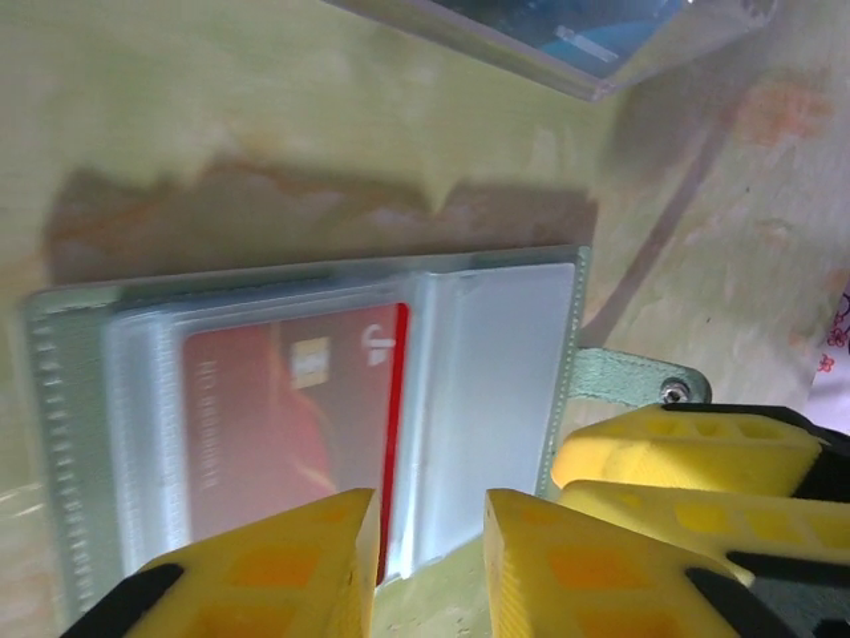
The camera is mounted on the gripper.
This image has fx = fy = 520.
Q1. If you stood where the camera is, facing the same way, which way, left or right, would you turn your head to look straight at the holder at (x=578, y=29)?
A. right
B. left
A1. A. right

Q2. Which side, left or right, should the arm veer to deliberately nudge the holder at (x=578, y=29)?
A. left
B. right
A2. B. right

